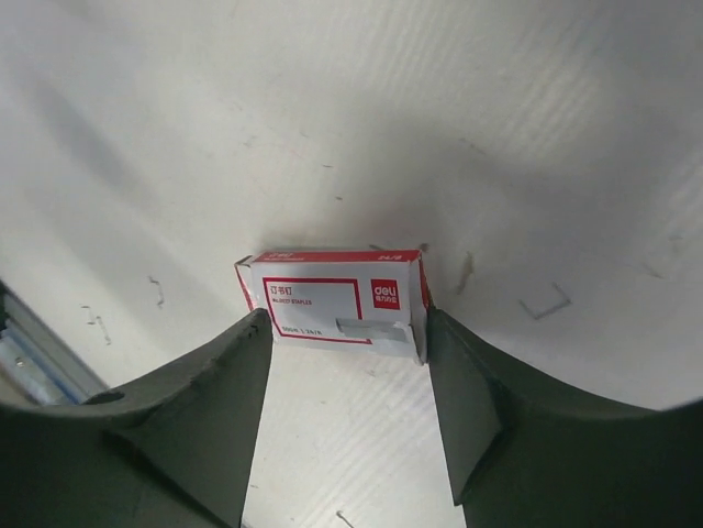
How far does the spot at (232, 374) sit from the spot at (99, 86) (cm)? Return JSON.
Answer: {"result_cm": 17.2}
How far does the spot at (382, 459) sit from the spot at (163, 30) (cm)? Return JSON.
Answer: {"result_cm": 20.1}
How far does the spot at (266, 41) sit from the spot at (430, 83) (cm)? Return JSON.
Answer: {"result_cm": 6.2}
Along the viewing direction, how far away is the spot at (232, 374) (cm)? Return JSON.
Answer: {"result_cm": 9.9}
